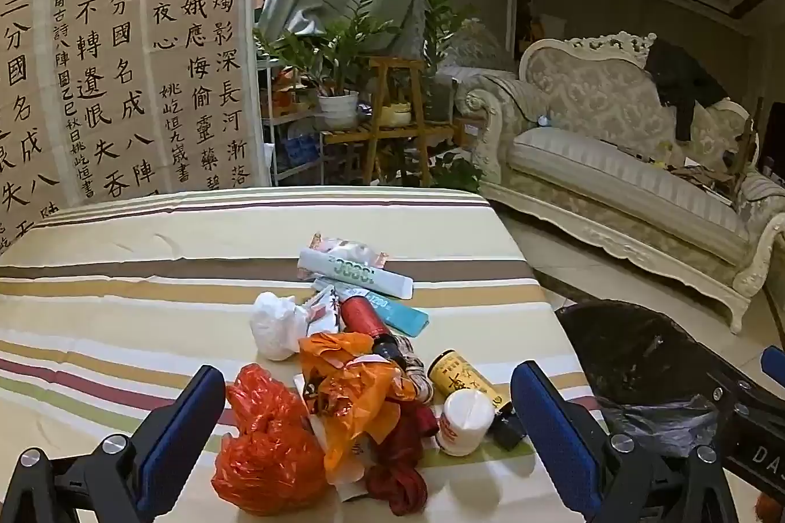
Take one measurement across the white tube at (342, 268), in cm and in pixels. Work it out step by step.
True size ≈ 9.5 cm
Edge pixels: (299, 256), (413, 290)
Size in the image = √((413 − 299)² + (290 − 256)²) = 119 px
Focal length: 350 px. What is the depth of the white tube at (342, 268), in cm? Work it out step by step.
Distance = focal length × true size ÷ size in the image = 350 × 9.5 ÷ 119 = 27.9 cm
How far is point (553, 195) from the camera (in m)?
1.429
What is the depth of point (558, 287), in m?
1.270
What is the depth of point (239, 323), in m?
0.254
